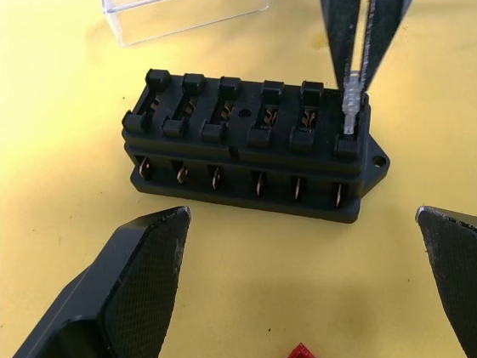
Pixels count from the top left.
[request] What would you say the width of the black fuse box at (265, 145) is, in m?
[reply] About 0.052 m.
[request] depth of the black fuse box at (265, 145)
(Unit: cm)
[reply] About 12.3 cm.
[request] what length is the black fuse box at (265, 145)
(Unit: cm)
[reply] About 11.3 cm.
